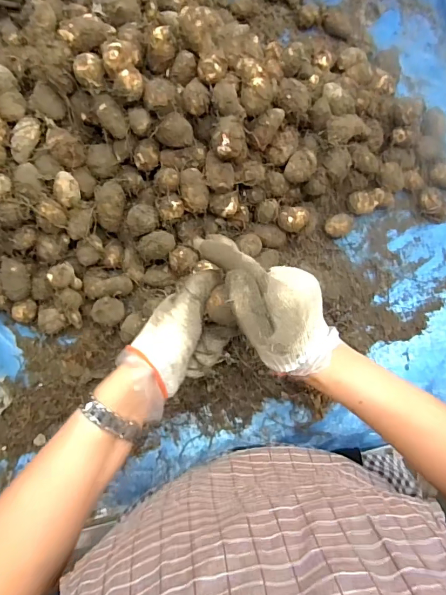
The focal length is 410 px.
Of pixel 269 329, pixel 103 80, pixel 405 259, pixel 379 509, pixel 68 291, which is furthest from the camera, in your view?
pixel 405 259

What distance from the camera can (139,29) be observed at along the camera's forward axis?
20.38 inches

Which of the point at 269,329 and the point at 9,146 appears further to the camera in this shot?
the point at 9,146

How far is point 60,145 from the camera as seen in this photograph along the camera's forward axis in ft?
1.68

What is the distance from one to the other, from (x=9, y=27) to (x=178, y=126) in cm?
33.8

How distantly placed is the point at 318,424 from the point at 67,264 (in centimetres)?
40.2

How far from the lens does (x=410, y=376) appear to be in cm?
57.2

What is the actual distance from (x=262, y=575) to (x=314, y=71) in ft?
2.11

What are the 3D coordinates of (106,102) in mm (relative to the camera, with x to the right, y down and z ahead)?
(-146, -243, 506)

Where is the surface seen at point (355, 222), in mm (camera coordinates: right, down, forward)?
(209, -119, 643)

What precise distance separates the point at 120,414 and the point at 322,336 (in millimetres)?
193

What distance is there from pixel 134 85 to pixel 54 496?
0.43 meters

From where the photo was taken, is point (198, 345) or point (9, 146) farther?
point (9, 146)

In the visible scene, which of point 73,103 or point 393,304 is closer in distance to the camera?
point 73,103

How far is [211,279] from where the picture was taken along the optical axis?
1.220 feet

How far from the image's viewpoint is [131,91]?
1.547 feet

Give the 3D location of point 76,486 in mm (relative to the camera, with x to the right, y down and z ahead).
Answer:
(-118, 152, 327)

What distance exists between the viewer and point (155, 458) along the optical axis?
0.54 meters

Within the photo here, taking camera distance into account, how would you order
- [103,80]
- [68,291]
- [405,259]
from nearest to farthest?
[103,80] < [68,291] < [405,259]

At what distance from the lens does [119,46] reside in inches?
18.34

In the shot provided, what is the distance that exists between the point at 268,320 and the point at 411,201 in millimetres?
432

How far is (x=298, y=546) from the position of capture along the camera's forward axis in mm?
252

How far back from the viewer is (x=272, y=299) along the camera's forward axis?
13.45 inches
